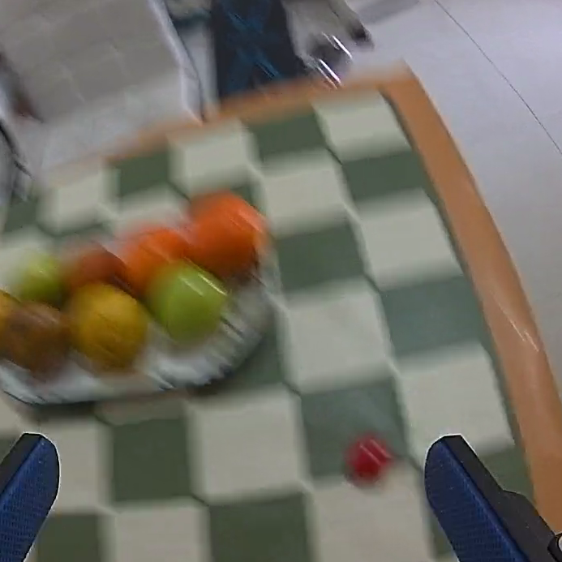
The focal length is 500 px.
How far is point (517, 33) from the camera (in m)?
1.537
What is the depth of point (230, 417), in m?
0.384
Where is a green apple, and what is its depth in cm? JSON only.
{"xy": [186, 298], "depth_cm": 37.5}
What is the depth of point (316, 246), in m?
0.437
